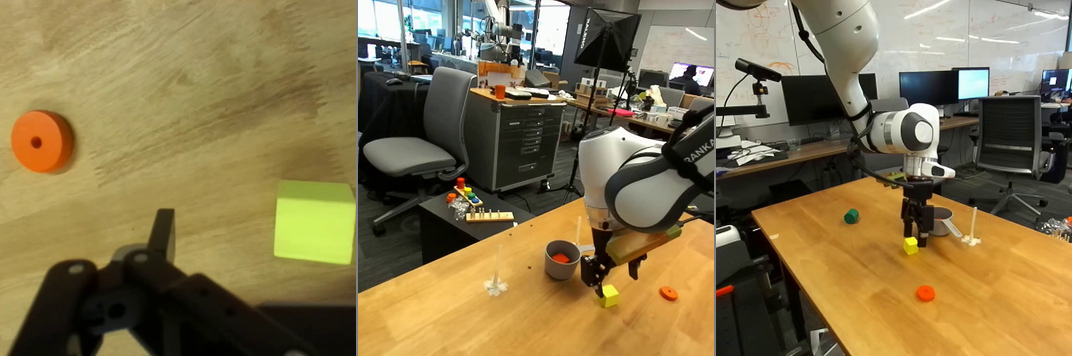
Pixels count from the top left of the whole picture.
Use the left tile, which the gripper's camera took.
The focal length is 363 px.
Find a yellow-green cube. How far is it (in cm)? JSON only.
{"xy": [315, 222], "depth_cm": 16.1}
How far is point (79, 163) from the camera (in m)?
0.22
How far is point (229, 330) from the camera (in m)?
0.08
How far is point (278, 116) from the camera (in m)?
0.19
